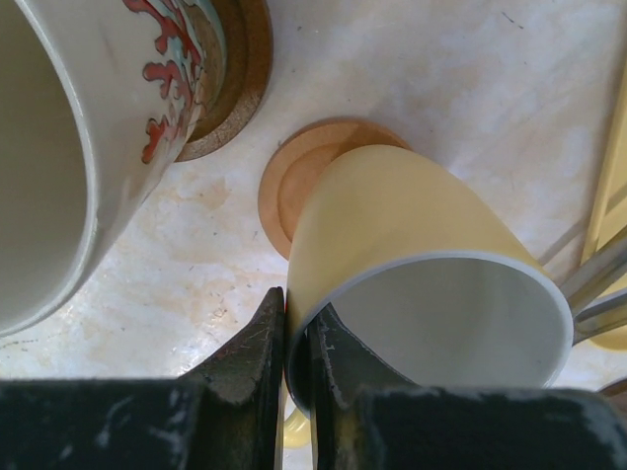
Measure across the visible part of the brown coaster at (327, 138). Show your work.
Real span: about 7.7 cm
Opposite edges: (261, 221), (372, 122)
Span in pixels = sqrt((372 - 261)^2 + (221 - 122)^2) = 149 px
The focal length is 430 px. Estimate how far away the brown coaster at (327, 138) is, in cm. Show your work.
Distance from the camera = focal length * real span / span in pixels = 430 * 7.7 / 149 = 22.2 cm
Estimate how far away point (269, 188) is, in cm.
22.3
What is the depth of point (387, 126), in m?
0.210
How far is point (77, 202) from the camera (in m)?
0.128
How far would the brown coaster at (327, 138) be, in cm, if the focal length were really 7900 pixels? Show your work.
Distance from the camera = focal length * real span / span in pixels = 7900 * 7.7 / 149 = 408.3 cm
